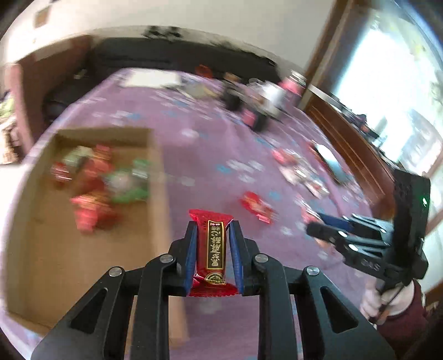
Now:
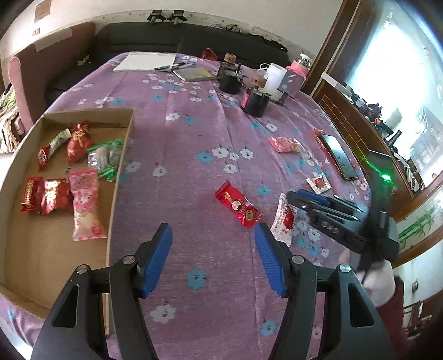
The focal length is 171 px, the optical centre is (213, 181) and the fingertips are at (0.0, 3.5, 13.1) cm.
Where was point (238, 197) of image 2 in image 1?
[258, 201]
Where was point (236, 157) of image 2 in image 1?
[249, 168]
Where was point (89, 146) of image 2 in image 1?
[111, 165]
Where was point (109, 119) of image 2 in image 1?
[132, 135]
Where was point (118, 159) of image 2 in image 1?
[145, 177]
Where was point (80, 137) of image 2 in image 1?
[100, 156]
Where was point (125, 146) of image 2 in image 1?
[151, 163]
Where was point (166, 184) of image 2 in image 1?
[194, 192]
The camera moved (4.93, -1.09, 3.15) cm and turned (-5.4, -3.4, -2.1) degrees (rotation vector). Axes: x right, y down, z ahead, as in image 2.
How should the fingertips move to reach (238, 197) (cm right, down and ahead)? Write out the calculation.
In image 1: (258, 201)
Lens distortion: small
Without the rotation = (258, 201) rotated by (5.4, 3.4, 2.1) degrees = (268, 187)
Shift in x = 268 − 238 = 30 px
Pixels from centre = 268 − 213 = 55 px
Depth = (focal length × move right − pixels from centre × move ahead) / shift = (171 × 4.93 − 55 × 3.15) / 30 = (843.03 − 173.25) / 30 = 669.78 / 30 = 22.3 cm
Right of the camera = (x − centre x) × depth / focal length = (238 − 213) × 22.3 / 171 = 3.3 cm
Down from the camera = (y − centre y) × depth / focal length = (197 − 181) × 22.3 / 171 = 2.1 cm
From the fingertips = (right, down, depth) − fingertips = (3.3, 2.1, 22.3) − (0.0, 3.5, 13.1) = (3.3, -1.4, 9.2) cm
Between the fingers? no
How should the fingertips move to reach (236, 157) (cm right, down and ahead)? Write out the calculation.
In image 1: (249, 168)
Lens distortion: small
Without the rotation = (249, 168) rotated by (5.4, 3.4, 2.1) degrees = (261, 153)
Shift in x = 261 − 236 = 25 px
Pixels from centre = 261 − 213 = 48 px
Depth = (focal length × move right − pixels from centre × move ahead) / shift = (171 × 4.93 − 48 × 3.15) / 25 = (843.03 − 151.2) / 25 = 691.83 / 25 = 27.7 cm
Right of the camera = (x − centre x) × depth / focal length = (236 − 213) × 27.7 / 171 = 3.7 cm
Down from the camera = (y − centre y) × depth / focal length = (157 − 181) × 27.7 / 171 = -3.9 cm
From the fingertips = (right, down, depth) − fingertips = (3.7, -3.9, 27.7) − (0.0, 3.5, 13.1) = (3.7, -7.4, 14.6) cm
Between the fingers? no
